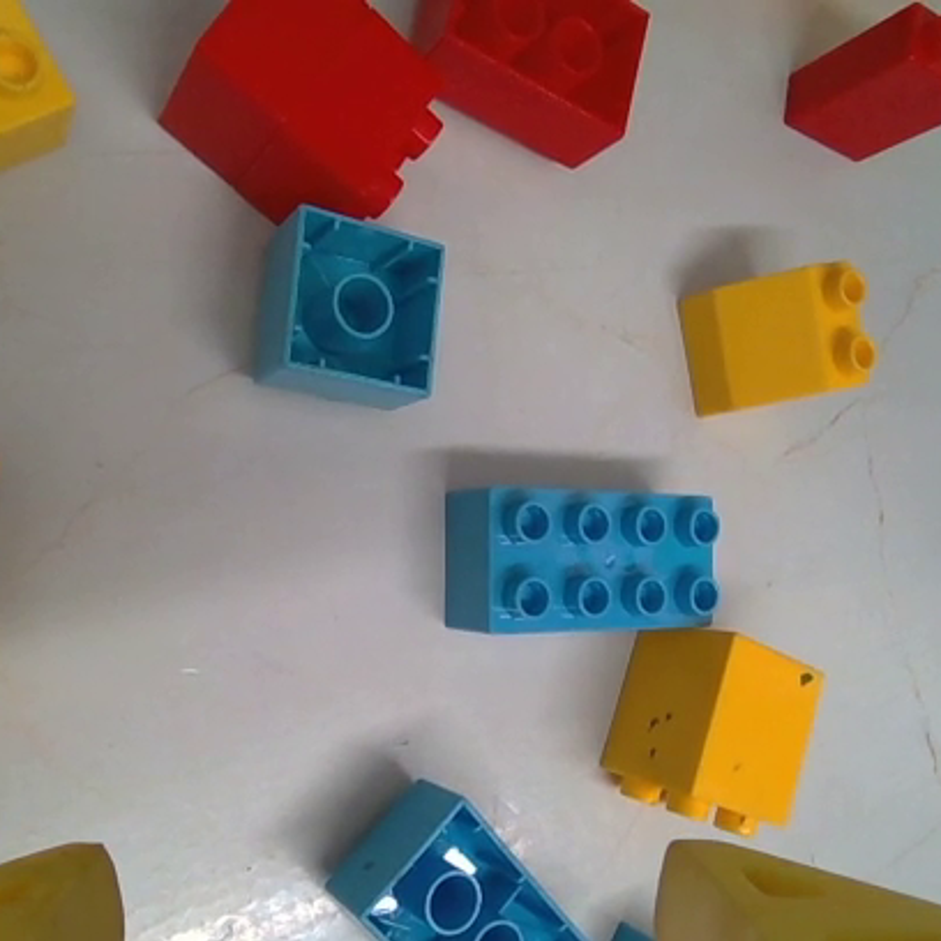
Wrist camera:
**Question:** If the gripper pushed the yellow brick seen at column 769, row 340 sideways away from itself, which way would the yellow brick seen at column 769, row 340 slide, left or right, from the camera's view?
**Answer:** right

**Question:** If the image is cropped to the columns between its left edge and the yellow brick seen at column 769, row 340's center, is the blue brick seen at column 538, row 559's center inside the crop?
**Answer:** yes

